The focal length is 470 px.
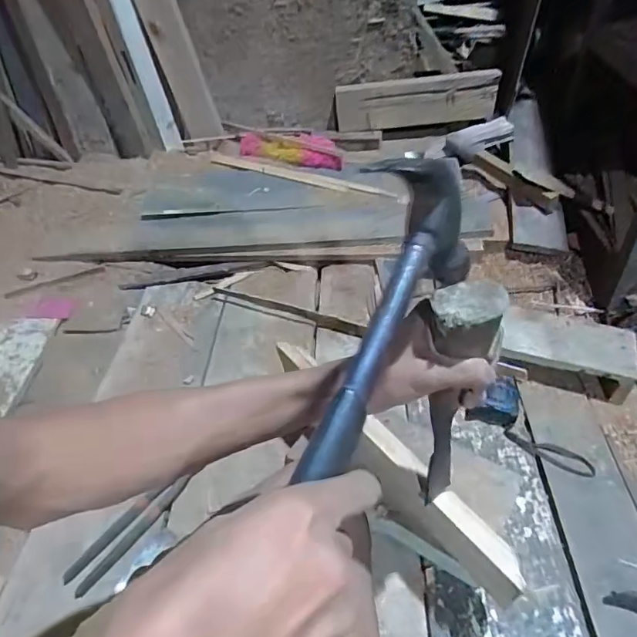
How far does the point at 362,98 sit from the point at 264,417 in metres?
1.058

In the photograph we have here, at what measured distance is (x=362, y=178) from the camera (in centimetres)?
108.3

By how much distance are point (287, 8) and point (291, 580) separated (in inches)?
49.63

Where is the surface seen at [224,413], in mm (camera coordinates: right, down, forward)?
(-70, 71, 353)

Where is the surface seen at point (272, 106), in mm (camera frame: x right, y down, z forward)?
(-123, -568, 1272)

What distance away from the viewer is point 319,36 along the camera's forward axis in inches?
46.12

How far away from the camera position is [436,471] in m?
0.458

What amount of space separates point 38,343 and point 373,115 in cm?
93.4

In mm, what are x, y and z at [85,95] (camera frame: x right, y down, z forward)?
(-585, -560, 1189)

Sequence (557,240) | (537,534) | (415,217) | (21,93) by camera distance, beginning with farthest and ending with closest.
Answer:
(21,93) → (557,240) → (537,534) → (415,217)

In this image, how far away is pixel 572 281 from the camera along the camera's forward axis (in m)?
0.892

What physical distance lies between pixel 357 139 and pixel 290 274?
46.9 centimetres

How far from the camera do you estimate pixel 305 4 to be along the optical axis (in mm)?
1104

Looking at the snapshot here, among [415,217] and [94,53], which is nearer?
[415,217]

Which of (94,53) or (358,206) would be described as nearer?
(358,206)

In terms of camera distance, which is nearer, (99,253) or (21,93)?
(99,253)

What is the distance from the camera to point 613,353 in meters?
0.730

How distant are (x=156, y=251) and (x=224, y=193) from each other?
0.215 m

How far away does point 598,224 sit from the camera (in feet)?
3.191

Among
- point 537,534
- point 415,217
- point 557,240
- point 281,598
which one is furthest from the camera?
point 557,240

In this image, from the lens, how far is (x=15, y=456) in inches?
11.41

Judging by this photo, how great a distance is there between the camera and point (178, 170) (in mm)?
1196

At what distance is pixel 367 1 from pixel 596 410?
38.59 inches
